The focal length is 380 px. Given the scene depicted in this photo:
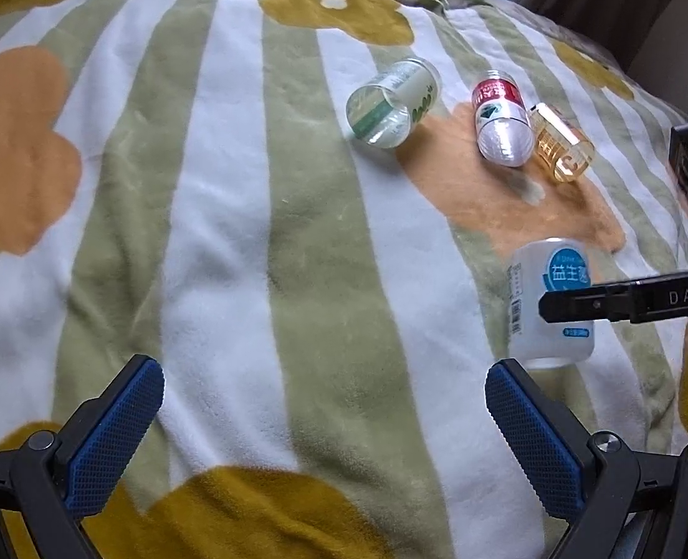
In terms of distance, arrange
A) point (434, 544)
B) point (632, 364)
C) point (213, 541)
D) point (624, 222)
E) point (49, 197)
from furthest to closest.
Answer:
point (624, 222) → point (632, 364) → point (49, 197) → point (434, 544) → point (213, 541)

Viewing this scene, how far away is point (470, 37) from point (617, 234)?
1.416ft

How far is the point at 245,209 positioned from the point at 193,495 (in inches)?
7.41

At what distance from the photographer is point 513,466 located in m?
0.203

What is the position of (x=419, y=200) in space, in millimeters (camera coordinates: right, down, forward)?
(63, -65, 309)

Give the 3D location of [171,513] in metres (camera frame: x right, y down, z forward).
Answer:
(-0.082, 0.116, 0.148)

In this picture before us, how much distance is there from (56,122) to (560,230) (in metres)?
0.491

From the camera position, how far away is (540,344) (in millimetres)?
203

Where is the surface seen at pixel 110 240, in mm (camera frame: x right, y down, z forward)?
(-153, -24, 219)

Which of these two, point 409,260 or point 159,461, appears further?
point 409,260

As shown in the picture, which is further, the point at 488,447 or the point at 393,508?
the point at 488,447

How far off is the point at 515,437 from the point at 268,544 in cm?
13.4

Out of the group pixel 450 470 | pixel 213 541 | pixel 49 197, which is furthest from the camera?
pixel 49 197

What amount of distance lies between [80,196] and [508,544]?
0.371m

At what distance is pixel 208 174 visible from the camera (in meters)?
0.269

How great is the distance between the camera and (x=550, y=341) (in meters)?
0.200

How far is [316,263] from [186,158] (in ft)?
0.447

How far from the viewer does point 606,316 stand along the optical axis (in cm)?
16.3

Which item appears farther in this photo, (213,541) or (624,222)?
(624,222)

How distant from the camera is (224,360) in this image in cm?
20.1

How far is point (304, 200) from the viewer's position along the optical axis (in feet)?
0.914

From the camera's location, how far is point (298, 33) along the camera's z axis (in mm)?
418

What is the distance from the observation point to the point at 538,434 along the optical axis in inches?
3.18
